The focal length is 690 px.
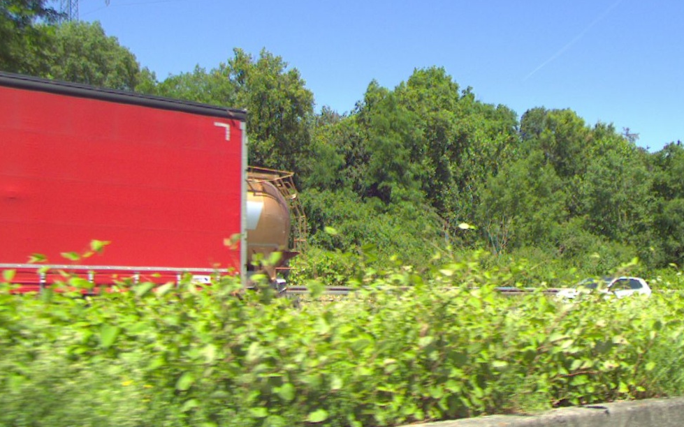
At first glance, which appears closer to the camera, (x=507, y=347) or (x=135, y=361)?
(x=135, y=361)

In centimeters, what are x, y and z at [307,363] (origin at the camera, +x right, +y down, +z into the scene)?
(-14, 59, 280)

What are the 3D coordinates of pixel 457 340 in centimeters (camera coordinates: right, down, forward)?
(53, 57, 318)

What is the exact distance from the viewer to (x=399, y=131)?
207ft

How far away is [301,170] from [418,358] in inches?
384

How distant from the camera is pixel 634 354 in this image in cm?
407

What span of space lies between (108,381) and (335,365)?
976 mm

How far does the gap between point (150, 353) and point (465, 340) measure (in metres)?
1.43

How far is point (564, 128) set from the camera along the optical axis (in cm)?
8191

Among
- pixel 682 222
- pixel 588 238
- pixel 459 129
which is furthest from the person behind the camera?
pixel 459 129

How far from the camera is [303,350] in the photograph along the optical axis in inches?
115

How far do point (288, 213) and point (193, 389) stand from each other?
32.1ft

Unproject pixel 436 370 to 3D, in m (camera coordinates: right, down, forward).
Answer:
(0.43, 0.69, 3.10)

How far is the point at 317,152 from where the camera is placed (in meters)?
12.9

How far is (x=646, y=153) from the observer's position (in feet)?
179

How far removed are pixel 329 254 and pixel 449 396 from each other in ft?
3.19

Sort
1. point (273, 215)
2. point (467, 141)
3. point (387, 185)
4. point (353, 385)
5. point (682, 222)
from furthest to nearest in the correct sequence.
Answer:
point (467, 141), point (387, 185), point (682, 222), point (273, 215), point (353, 385)

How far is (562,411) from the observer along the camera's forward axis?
3.36 m

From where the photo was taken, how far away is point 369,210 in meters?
35.8

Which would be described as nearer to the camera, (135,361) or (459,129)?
(135,361)

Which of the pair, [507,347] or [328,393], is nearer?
[328,393]

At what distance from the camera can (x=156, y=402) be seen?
265cm

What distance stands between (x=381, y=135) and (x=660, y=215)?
22.2 metres
